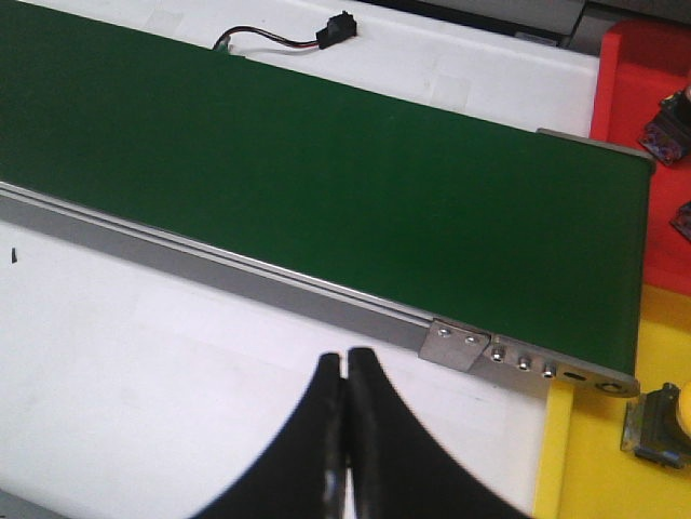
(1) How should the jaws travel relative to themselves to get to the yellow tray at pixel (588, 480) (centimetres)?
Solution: 14.4 to the right; 17.3 down; 15.6 forward
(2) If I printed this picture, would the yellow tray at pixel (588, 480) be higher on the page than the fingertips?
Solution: no
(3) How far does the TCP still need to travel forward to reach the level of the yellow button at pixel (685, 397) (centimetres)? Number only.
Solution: 13.2
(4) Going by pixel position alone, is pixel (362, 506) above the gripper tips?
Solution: no
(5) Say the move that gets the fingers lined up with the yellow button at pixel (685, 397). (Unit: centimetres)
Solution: 17.1 to the right; 9.7 down
